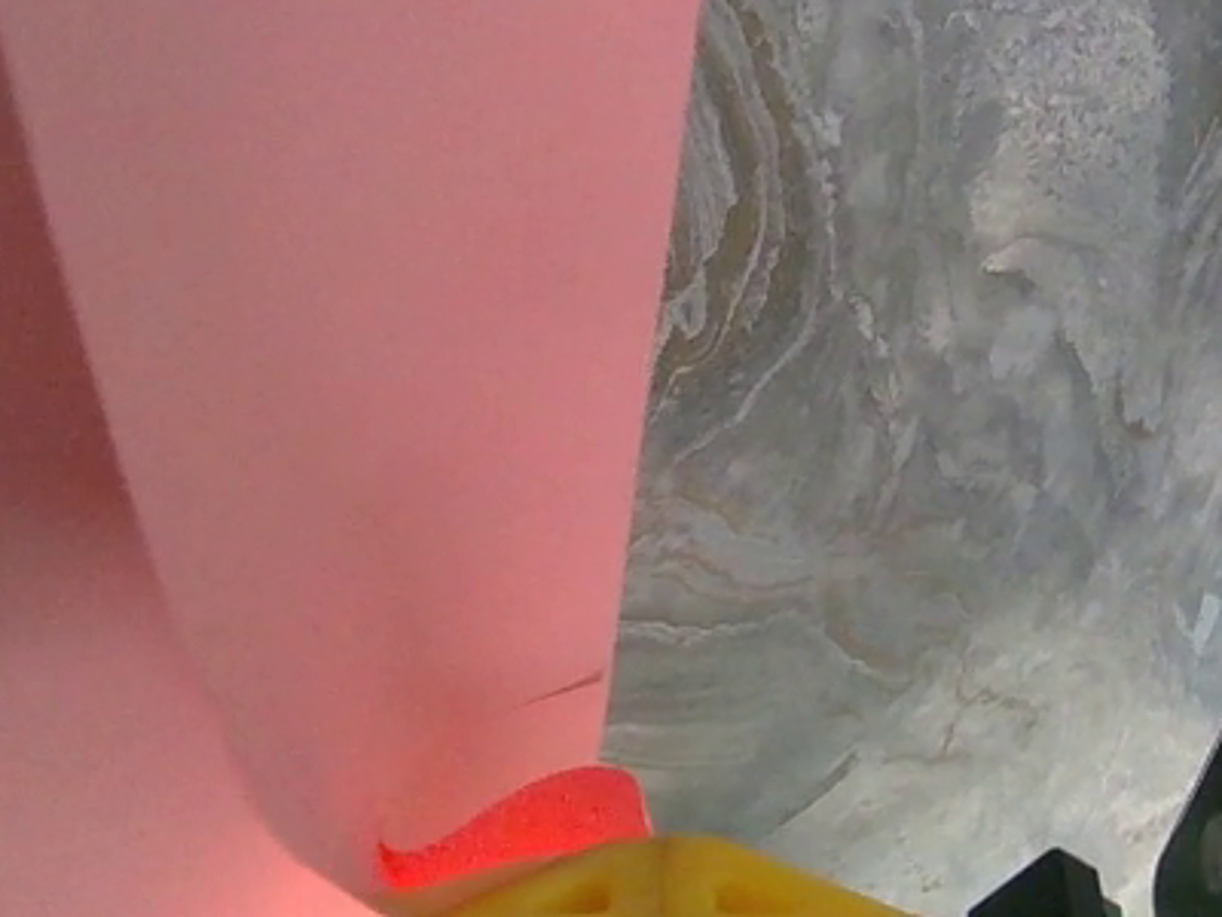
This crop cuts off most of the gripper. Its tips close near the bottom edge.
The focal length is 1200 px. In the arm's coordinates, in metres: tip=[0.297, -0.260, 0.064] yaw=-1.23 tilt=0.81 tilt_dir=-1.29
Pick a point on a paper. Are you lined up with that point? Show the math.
Paper: at (41, 695)
Going straight down, the gripper lands at: (300, 635)
Error right in the image ≈ -0.025 m
Error up in the image ≈ 0.007 m (measured parallel to the ground, though from here the point appears below the landing spot)
Image right, in the arm's axes = (cos(yaw), sin(yaw)) = (cos(-1.23), sin(-1.23)) = (0.334, -0.942)
Image up, in the arm's axes = (-sin(yaw), cos(yaw)) = (0.942, 0.334)
Move = error right · image right + error up · image up = -0.025 · (0.334, -0.942) + 0.007 · (0.942, 0.334) = (-0.002, 0.026) m
Goal = tip + move = (0.297, -0.260) + (-0.002, 0.026) = (0.295, -0.234) m
Length of the move = √((-0.002)² + 0.026²) = 0.026 m
Lined up (within 0.02 m)? 0.026 ≥ 0.02, so no
